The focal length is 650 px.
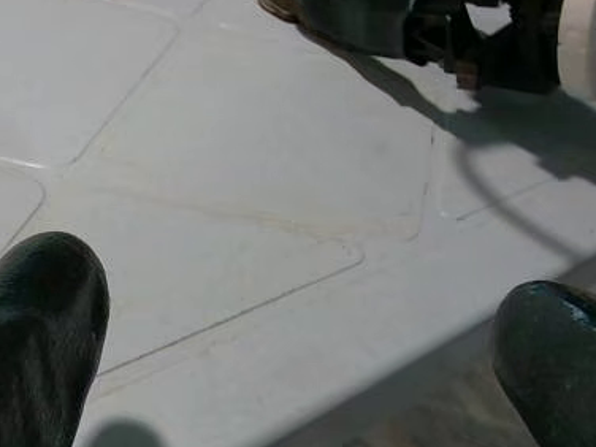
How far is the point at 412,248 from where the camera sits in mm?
194

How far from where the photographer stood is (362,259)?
18.6cm

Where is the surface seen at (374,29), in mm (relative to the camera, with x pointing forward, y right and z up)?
(249, 29, 73)

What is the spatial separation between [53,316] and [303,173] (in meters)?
0.14

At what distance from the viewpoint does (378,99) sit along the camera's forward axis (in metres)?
0.24

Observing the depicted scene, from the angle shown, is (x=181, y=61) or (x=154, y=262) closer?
(x=154, y=262)

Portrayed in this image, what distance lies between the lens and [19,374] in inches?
2.57

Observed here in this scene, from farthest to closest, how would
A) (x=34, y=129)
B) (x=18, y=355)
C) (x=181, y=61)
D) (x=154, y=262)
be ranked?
1. (x=181, y=61)
2. (x=34, y=129)
3. (x=154, y=262)
4. (x=18, y=355)

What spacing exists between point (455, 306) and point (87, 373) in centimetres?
11.6

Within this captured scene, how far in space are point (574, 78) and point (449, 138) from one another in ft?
0.15

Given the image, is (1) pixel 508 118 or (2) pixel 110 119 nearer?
(2) pixel 110 119

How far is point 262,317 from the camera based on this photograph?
16.3cm

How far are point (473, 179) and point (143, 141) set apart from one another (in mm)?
111

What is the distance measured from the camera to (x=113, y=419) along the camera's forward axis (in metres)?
0.14

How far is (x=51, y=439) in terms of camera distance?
0.245 ft

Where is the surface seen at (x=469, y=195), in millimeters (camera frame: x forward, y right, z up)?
(217, 57, 9)

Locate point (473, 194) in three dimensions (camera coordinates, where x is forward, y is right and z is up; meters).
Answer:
(0.218, 0.058, 0.009)

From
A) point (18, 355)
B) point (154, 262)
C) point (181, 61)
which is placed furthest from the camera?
point (181, 61)

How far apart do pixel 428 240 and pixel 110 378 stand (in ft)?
0.34

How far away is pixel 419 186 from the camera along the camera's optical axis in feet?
0.70

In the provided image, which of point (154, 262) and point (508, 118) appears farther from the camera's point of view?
point (508, 118)

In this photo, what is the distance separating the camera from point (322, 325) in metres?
0.17
